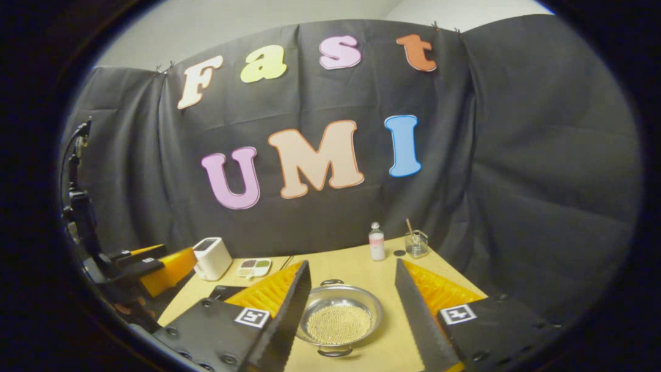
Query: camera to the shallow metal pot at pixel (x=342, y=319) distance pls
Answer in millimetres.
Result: About 450 millimetres.
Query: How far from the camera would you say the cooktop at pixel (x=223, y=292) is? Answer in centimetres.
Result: About 56.2 centimetres.
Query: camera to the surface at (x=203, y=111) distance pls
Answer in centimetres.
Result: About 75.9 centimetres.
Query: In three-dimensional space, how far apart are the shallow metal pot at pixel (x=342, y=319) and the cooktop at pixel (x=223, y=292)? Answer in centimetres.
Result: About 45.6 centimetres.
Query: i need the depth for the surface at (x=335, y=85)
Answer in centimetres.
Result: About 76.4 centimetres.
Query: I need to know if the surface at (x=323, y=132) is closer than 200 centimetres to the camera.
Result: Yes.
